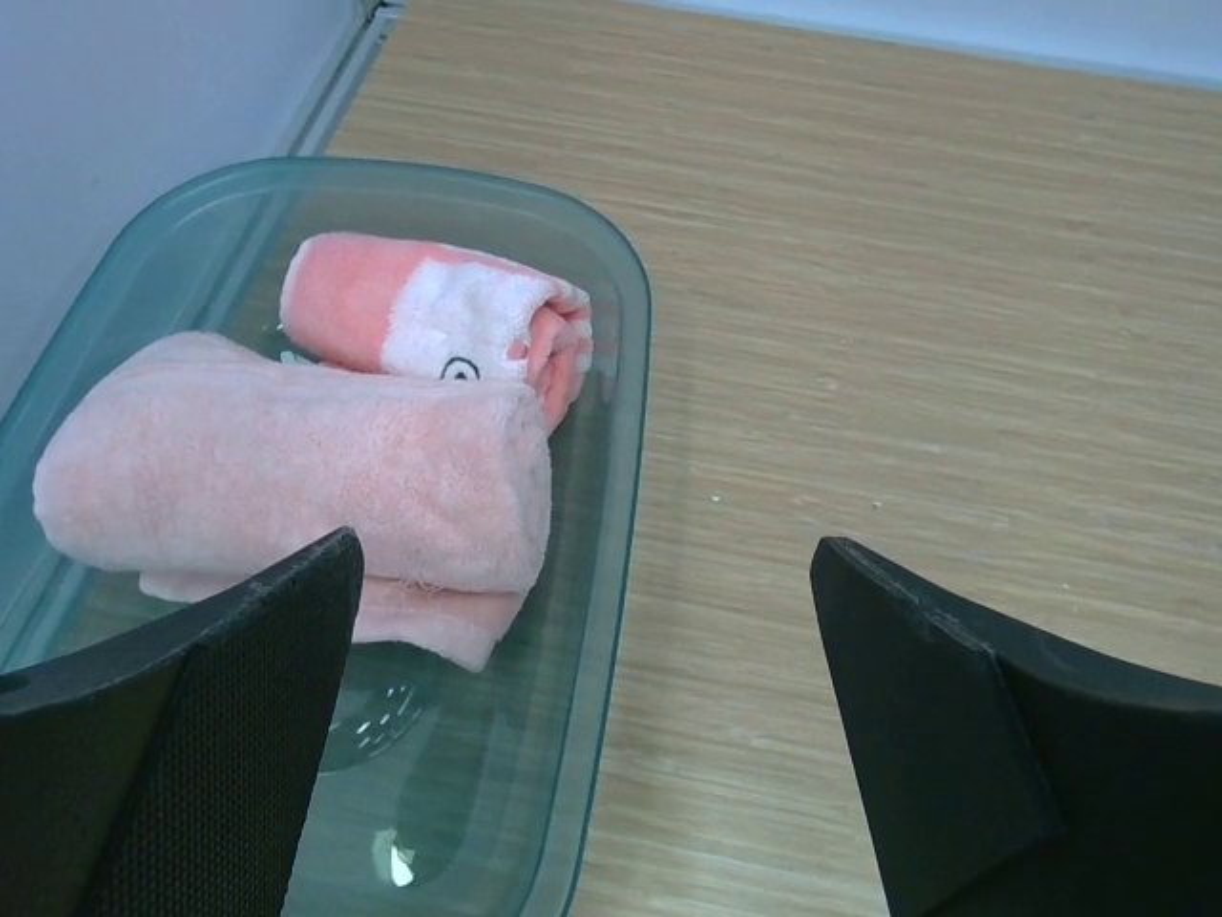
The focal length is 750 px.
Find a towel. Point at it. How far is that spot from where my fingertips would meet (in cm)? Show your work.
Where the fingertips would meet: at (596, 555), depth ≈ 14.9 cm
Towel: at (430, 310), depth ≈ 35.1 cm
Ahead = object depth - fingertip depth = 35.1 - 14.9 = 20.2 cm
Right of the fingertips ≈ -8.2 cm
Down from the fingertips ≈ -9.0 cm
Distance = sqrt(ahead^2 + right^2 + down^2) = sqrt(20.2^2 + (-8.2)^2 + (-9.0)^2) = 23.6 cm
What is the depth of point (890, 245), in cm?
45.9
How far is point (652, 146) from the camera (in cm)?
49.3
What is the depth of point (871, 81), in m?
0.53
